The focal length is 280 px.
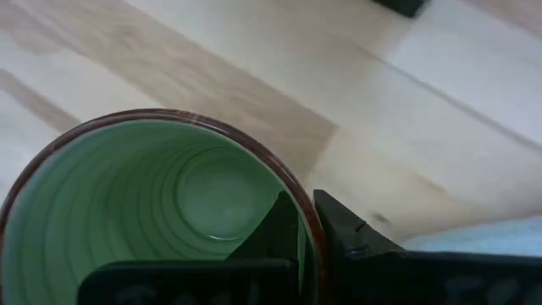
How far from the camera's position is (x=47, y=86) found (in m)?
0.20

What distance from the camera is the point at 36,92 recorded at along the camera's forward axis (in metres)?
0.21

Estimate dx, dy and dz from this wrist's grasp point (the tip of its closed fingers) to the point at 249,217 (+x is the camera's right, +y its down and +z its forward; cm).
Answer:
(-2.3, 1.7, 4.6)

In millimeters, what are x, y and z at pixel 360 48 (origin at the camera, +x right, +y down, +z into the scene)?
(50, -60, 156)

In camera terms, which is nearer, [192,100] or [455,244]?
[455,244]

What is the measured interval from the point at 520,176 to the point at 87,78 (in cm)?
27.7

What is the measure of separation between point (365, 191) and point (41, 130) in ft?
0.79

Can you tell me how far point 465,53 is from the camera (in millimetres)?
145

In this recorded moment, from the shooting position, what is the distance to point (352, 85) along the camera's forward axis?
0.16 metres

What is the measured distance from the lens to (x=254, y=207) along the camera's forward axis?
0.15m

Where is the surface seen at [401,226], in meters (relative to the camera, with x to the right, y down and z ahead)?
(0.076, 0.042, 0.160)

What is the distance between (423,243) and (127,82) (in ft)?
0.70

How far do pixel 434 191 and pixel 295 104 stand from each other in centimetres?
9.4

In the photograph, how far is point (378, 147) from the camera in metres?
0.16

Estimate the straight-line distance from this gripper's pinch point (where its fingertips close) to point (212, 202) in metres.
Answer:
0.06

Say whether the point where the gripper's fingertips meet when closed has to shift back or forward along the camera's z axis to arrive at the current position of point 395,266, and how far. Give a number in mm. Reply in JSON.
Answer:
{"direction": "back", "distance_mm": 66}

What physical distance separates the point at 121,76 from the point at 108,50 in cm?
2.1

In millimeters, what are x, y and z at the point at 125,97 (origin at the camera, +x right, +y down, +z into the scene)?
(-102, -39, 191)

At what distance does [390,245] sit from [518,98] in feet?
0.45

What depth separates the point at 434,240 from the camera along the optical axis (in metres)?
0.15

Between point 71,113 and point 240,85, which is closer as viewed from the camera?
point 240,85

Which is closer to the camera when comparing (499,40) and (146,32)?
(499,40)

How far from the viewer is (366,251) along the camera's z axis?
0.200 ft

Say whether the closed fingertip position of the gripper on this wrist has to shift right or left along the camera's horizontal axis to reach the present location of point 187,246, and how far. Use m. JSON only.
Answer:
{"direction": "left", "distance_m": 0.056}

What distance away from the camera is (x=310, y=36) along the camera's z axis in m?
0.16
